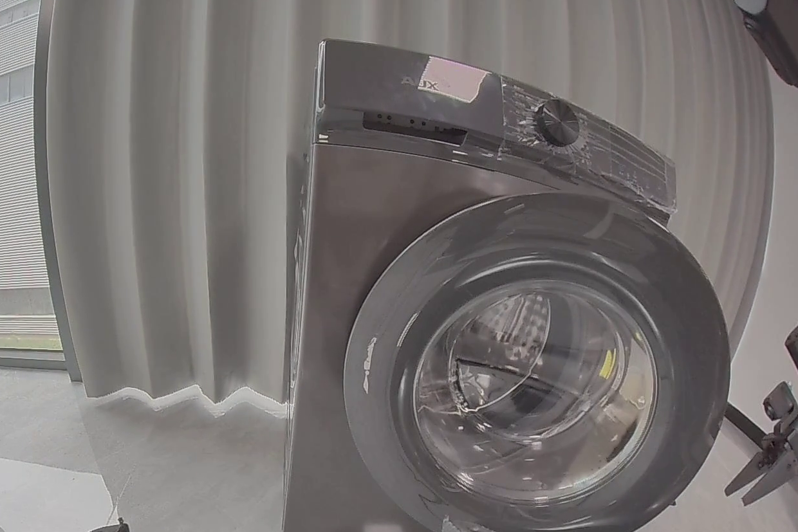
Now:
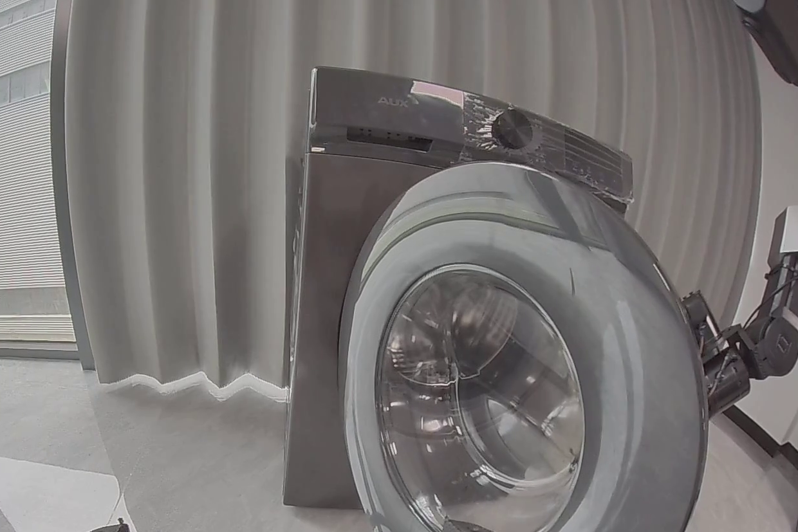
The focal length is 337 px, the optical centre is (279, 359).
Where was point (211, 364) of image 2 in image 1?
[206, 377]
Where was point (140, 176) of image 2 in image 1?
[127, 175]
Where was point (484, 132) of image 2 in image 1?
[526, 125]
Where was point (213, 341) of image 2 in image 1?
[207, 352]
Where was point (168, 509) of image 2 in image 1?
out of view
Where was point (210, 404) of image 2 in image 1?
[204, 422]
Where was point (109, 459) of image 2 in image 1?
[95, 484]
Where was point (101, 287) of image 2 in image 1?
[87, 296]
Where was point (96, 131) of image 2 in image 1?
[81, 127]
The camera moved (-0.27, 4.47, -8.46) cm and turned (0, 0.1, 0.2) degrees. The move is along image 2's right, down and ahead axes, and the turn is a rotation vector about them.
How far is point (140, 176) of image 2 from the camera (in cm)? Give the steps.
In image 1: (127, 175)
Lens distortion: too large to triangulate
Estimated depth ≈ 86.1 cm
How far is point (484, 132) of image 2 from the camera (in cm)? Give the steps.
In image 1: (526, 125)
Lens distortion: too large to triangulate
Estimated depth ≈ 37.3 cm
